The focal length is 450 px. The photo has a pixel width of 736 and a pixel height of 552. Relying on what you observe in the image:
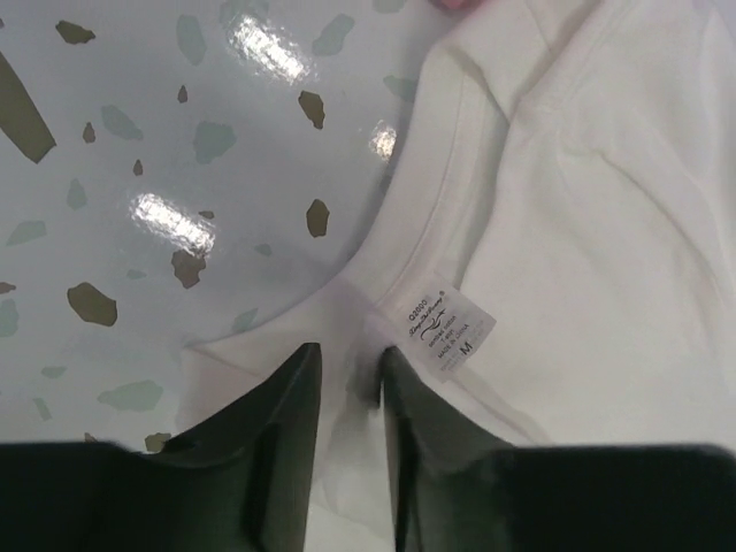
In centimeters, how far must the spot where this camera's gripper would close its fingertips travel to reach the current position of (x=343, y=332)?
3.0

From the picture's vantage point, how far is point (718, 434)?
0.228m

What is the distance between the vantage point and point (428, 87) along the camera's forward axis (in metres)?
0.153

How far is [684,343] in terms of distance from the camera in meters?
0.205

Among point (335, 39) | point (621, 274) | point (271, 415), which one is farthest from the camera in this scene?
point (621, 274)

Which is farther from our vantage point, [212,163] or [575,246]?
[575,246]

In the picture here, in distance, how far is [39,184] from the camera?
149 millimetres

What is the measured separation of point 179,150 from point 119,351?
0.082 meters

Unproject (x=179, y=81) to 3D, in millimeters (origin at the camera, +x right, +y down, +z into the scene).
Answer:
(-63, -64, 143)

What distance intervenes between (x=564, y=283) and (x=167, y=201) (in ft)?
0.515

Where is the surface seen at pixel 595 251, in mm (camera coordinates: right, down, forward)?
(90, -12, 183)

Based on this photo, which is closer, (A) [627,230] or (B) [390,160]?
(B) [390,160]

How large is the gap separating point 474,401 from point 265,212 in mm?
121

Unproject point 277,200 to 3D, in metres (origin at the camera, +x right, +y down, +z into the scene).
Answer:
(-0.035, -0.028, 0.160)

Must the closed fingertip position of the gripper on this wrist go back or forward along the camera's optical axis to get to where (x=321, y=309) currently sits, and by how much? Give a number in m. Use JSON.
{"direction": "forward", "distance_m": 0.027}

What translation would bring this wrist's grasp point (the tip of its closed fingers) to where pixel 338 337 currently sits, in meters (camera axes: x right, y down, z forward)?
(-0.006, -0.002, 0.030)

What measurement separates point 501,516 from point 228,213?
0.485 ft

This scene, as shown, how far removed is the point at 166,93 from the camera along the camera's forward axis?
144 mm

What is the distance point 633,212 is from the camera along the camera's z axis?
0.589ft

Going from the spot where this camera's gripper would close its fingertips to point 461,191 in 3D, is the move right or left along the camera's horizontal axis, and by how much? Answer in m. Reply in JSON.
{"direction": "right", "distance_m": 0.040}

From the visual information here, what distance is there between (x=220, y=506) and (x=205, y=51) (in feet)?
0.456

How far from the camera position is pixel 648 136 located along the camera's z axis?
17.0 centimetres

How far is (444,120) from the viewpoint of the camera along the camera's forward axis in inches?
6.21

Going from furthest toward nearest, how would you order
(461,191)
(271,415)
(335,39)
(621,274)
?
1. (621,274)
2. (461,191)
3. (335,39)
4. (271,415)

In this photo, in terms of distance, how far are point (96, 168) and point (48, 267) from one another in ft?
0.134

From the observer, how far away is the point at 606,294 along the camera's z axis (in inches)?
7.53
